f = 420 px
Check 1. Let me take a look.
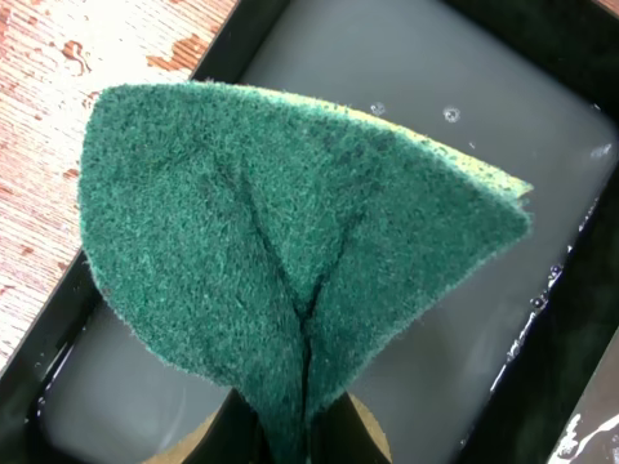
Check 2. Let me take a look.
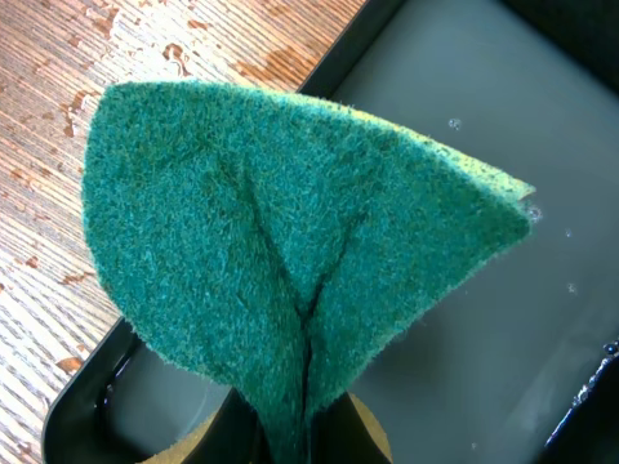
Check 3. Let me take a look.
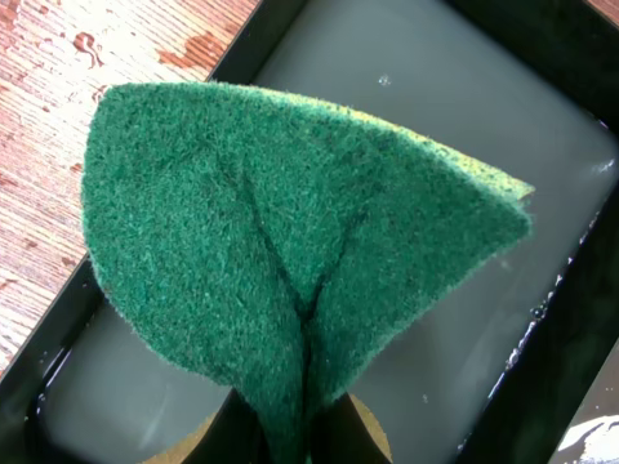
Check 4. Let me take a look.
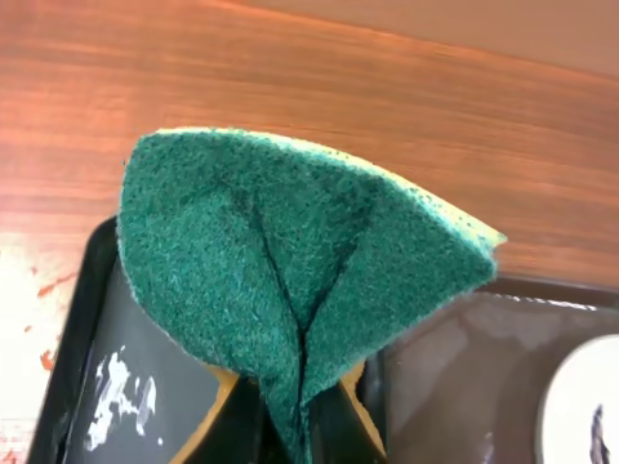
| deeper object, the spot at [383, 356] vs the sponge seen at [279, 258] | spot at [383, 356] |
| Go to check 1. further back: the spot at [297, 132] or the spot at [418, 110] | spot at [418, 110] |
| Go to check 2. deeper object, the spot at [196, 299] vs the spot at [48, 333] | spot at [48, 333] |
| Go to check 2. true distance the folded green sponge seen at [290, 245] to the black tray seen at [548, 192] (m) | 0.17 |
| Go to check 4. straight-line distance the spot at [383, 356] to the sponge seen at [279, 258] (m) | 0.24 |
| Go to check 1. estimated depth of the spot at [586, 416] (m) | 0.21 |
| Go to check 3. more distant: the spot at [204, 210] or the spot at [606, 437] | spot at [606, 437] |
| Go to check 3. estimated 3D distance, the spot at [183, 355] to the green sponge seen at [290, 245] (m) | 0.03 |
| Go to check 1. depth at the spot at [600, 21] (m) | 0.17 |
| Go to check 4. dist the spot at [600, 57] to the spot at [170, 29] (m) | 0.46 |
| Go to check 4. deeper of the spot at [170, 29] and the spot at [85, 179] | spot at [170, 29] |
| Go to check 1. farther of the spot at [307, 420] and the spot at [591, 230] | spot at [591, 230] |
